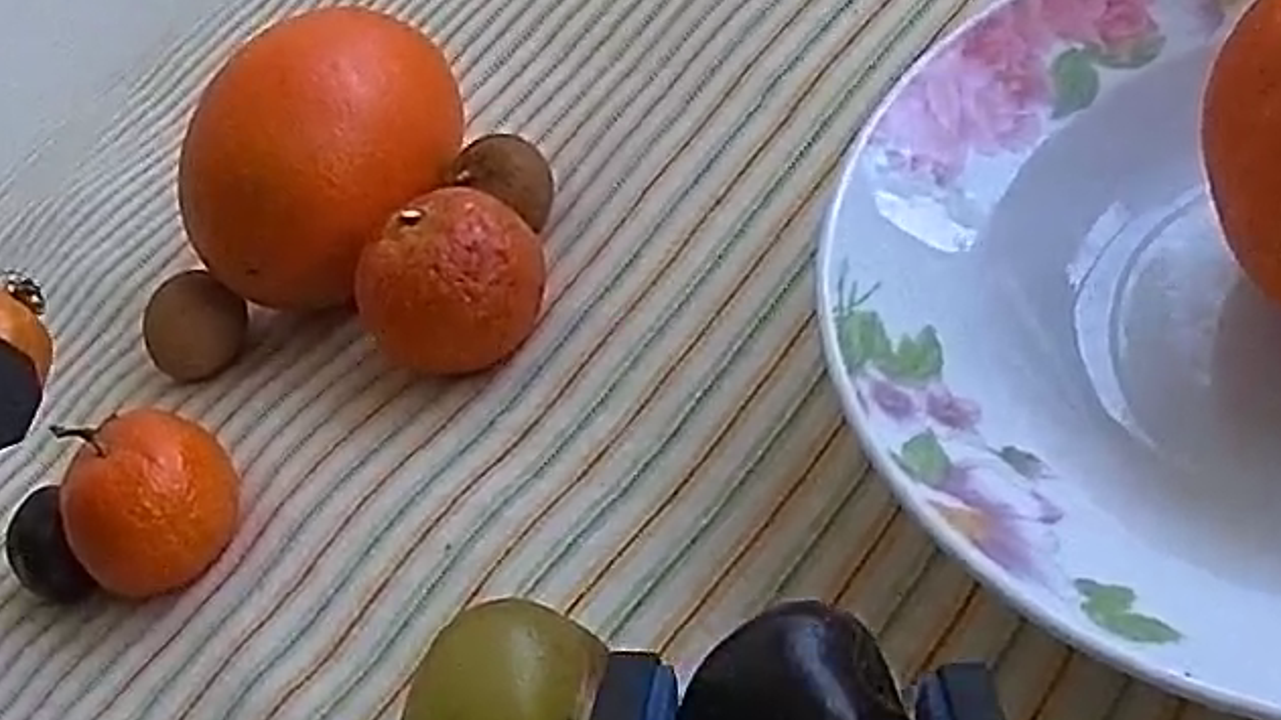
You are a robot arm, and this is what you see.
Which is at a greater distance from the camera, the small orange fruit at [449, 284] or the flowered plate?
small orange fruit

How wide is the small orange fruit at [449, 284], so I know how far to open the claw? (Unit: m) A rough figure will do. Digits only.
0.04

